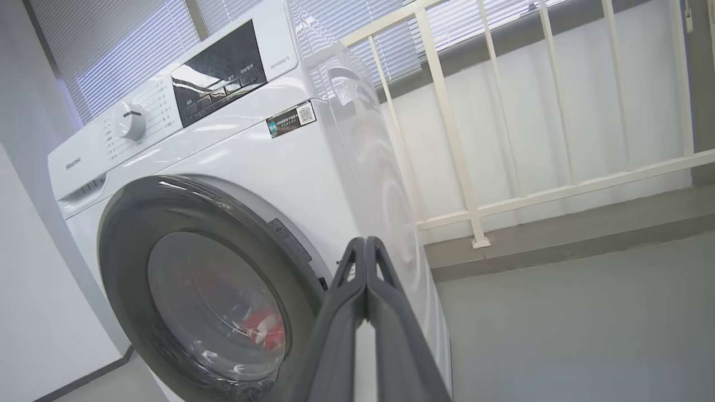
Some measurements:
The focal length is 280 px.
In camera coordinates, the washing machine located at <267, 183> has a depth of 36.3 centimetres.
The washing machine located at <267, 183> and pixel <139, 37> are 174.9 centimetres apart.
Seen from the camera, pixel <70, 105> lies further off than pixel <433, 254> by about 30.6 centimetres.
Looking at pixel <614, 247> and pixel <151, 34>, what sits nearer the lens is pixel <614, 247>.
From the camera's viewpoint, the farther of pixel <581, 65> and the dial located at <129, 121> is pixel <581, 65>.
The segment joining pixel <167, 97> and the dial located at <129, 121> has a length of 6.3 centimetres.
Pixel <139, 37> is at a depth of 141.0 centimetres.
From the viewpoint of this photo, pixel <167, 97> is 36.1 centimetres away.
